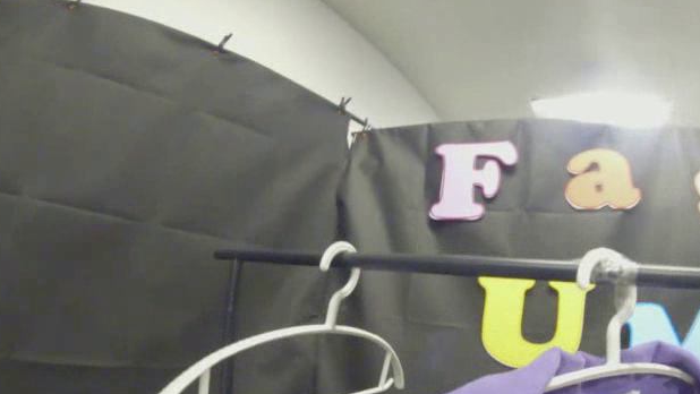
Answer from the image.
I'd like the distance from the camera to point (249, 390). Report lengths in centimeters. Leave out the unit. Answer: 86.0
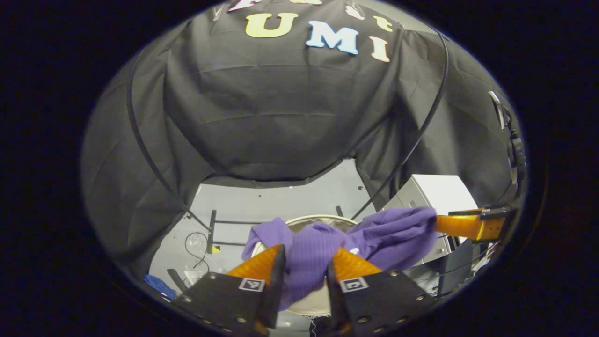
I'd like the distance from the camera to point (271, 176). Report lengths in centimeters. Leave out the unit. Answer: 115.4
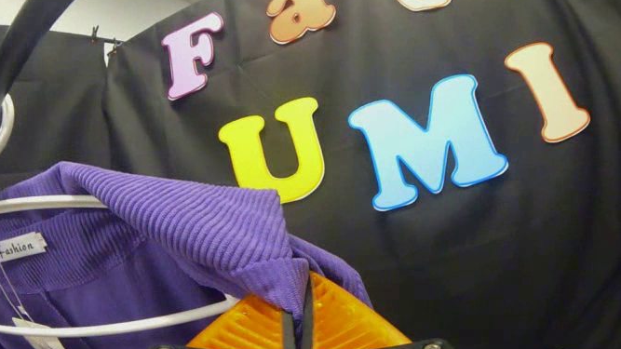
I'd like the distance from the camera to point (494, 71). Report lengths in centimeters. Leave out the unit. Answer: 68.0
